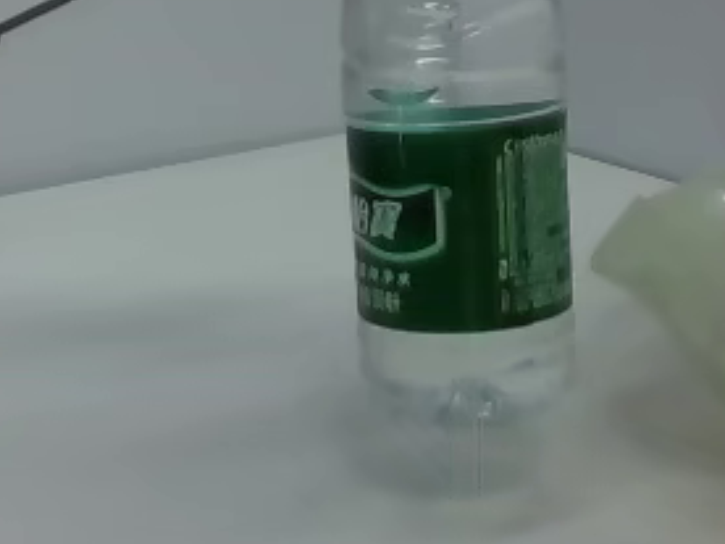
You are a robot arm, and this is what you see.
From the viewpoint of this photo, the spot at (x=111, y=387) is 565 mm away.
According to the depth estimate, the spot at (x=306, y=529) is 449 mm from the camera.
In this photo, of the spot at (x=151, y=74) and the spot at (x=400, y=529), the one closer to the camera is the spot at (x=400, y=529).
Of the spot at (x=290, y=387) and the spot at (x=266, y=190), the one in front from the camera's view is the spot at (x=290, y=387).
